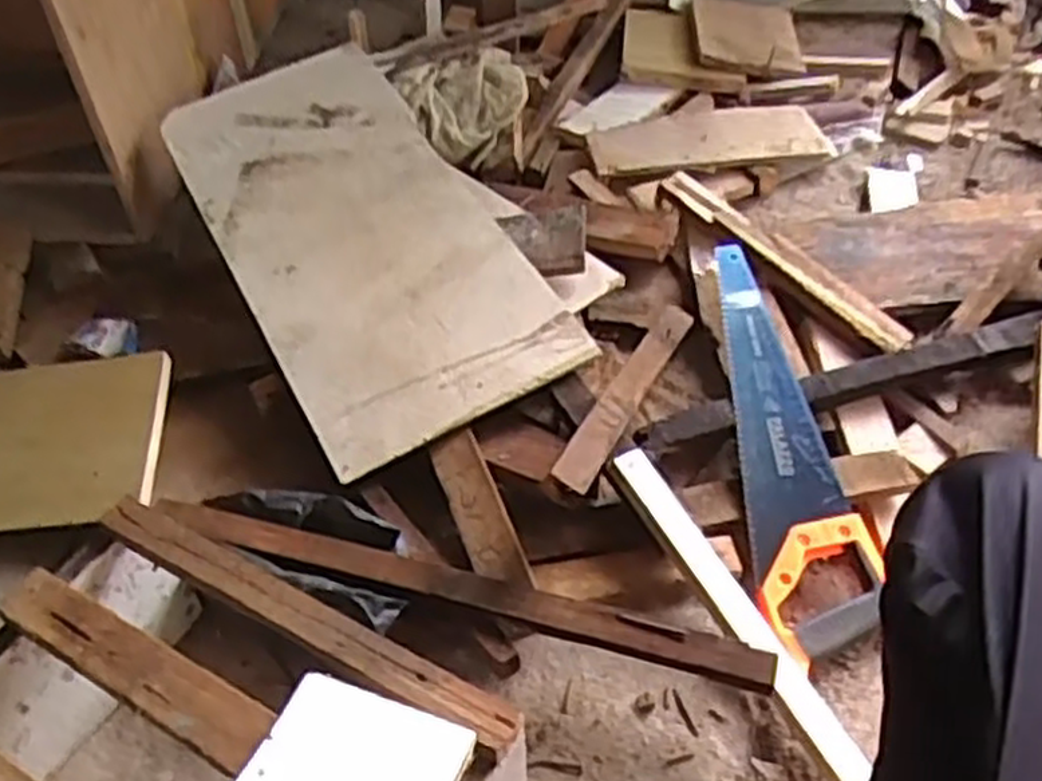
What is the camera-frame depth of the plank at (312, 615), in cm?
67.7
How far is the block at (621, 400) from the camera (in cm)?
89.4
